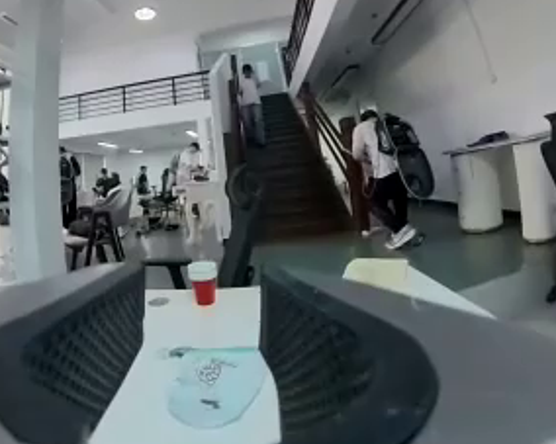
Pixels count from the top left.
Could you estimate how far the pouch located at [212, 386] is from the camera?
about 0.44 metres
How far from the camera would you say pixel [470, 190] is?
about 2.58 metres
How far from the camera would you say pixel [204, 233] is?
about 3.84 metres
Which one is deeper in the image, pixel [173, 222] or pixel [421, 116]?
pixel [173, 222]
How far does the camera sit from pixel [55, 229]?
about 1.49 metres
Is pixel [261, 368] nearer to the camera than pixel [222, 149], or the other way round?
pixel [261, 368]
